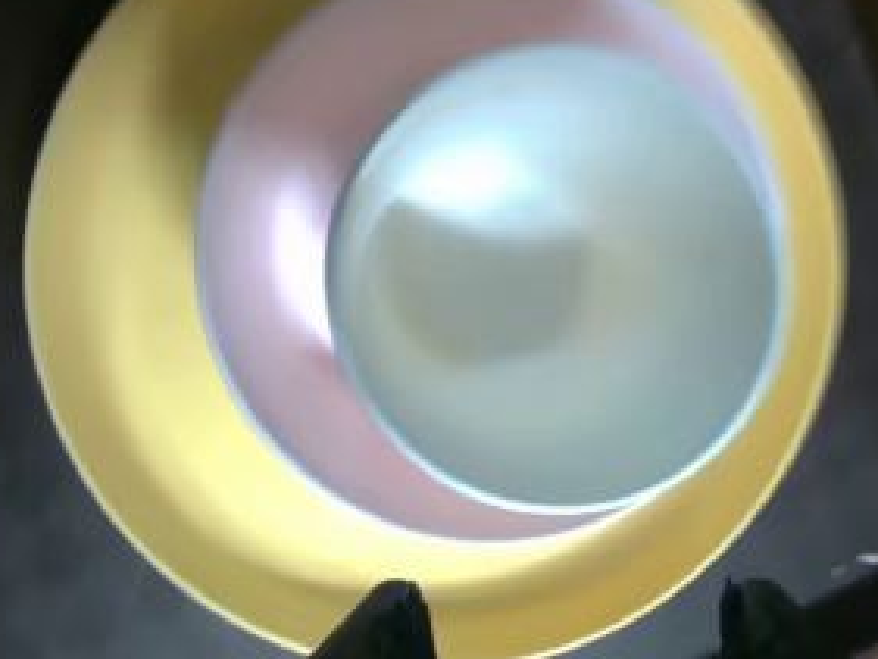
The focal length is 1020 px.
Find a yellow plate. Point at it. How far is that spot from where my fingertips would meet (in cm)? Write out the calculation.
Where the fingertips would meet: at (552, 633), depth ≈ 9.5 cm
Yellow plate: at (276, 554), depth ≈ 23.6 cm
Forward = object depth - fingertip depth = 23.6 - 9.5 = 14.1 cm
Right of the fingertips ≈ -6.6 cm
Down from the fingertips ≈ 3.2 cm
Straight-line distance = √(forward² + right² + down²) = √(14.1² + (-6.6)² + 3.2²) = 15.9 cm
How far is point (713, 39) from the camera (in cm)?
24.7
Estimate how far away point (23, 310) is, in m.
0.227
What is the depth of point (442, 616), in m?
0.245
